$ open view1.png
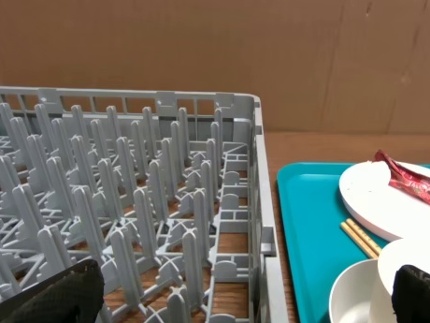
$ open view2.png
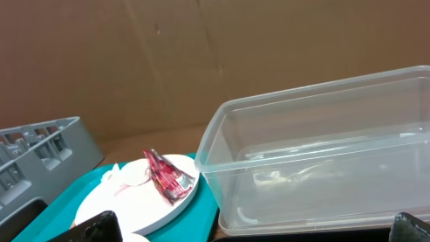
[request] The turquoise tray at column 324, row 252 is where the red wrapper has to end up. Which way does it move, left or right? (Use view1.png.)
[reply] left
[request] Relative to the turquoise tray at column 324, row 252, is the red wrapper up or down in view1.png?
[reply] up
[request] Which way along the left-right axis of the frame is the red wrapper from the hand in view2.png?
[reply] left
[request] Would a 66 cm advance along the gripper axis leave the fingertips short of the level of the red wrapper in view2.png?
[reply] nope
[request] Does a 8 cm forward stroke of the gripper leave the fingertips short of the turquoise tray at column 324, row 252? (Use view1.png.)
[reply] yep
